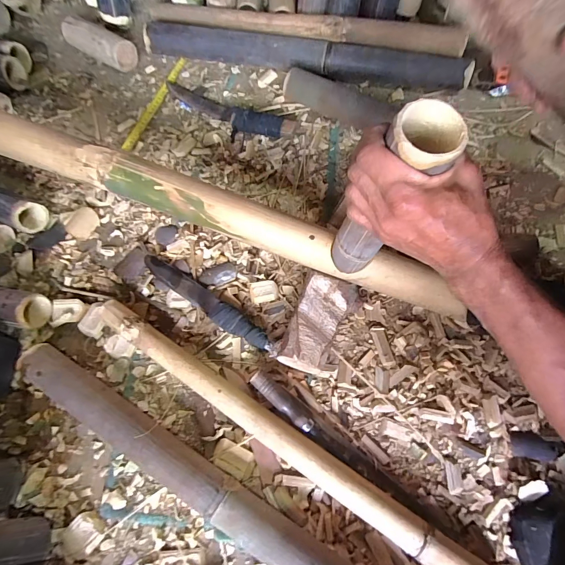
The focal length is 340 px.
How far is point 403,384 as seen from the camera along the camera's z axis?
49.4 cm

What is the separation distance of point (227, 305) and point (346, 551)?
0.38 meters

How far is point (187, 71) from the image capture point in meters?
0.75

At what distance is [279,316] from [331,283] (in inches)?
4.17

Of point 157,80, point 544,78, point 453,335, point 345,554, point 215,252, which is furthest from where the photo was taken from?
point 157,80

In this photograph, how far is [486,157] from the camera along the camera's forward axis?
2.023ft

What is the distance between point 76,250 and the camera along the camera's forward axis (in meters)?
0.62

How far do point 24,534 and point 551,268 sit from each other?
0.84 meters

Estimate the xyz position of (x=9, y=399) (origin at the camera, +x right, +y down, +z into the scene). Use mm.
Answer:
(-417, 181, 544)

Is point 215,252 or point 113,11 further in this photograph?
point 113,11

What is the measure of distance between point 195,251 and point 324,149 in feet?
1.02

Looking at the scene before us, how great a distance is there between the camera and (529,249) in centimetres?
51.2

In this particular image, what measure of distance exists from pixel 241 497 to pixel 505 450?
0.37 meters

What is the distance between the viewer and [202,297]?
1.824 ft

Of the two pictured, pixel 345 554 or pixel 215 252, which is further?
pixel 215 252

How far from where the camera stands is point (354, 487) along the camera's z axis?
422 millimetres

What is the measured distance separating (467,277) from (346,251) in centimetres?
16.7

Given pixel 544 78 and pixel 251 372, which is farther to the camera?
pixel 251 372

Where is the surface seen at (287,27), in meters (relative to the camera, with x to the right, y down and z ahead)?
(0.013, -0.498, 0.679)

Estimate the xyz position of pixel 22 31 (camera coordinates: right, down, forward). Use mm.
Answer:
(-579, -560, 814)

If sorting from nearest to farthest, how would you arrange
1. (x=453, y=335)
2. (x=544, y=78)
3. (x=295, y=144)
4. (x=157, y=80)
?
(x=544, y=78)
(x=453, y=335)
(x=295, y=144)
(x=157, y=80)

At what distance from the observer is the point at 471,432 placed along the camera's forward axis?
0.47m

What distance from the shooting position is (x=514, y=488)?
1.430 feet
